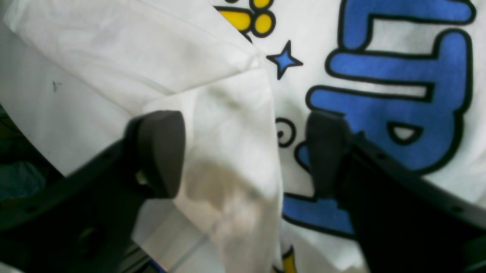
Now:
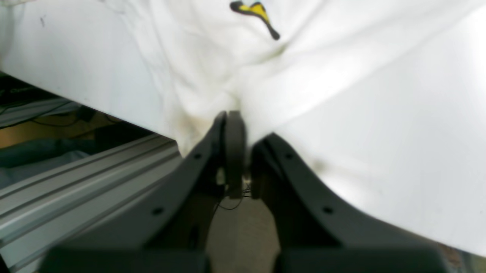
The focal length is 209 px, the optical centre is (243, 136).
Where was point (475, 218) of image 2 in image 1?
out of view
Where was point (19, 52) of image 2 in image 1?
[16, 95]
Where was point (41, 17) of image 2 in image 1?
[58, 85]
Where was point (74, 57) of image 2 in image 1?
[78, 136]
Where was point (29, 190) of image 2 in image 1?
out of view
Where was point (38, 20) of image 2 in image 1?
[53, 85]
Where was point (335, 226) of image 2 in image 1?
on the gripper
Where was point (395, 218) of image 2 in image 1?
out of view
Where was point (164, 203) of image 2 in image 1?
on the gripper
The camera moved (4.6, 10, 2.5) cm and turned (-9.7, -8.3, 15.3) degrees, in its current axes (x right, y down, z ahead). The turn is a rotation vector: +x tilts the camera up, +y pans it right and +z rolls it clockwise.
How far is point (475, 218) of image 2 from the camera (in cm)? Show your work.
In image 1: out of view, so can't triangulate
Depth ≈ 12.3 cm
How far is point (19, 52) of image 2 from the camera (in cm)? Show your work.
In image 1: (16, 95)
Lens distortion: too large to triangulate
Depth ≈ 31.4 cm
